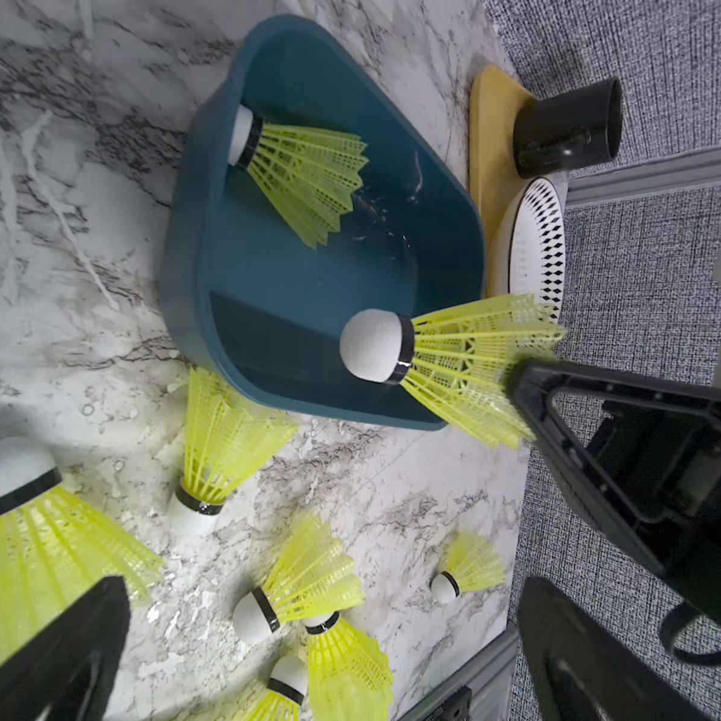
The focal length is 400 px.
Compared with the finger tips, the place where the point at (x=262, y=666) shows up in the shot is lower.
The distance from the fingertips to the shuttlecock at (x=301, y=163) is 0.186 m.
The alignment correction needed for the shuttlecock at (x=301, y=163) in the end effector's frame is 0.007 m to the left and 0.082 m up.
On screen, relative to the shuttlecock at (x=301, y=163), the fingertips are lower.
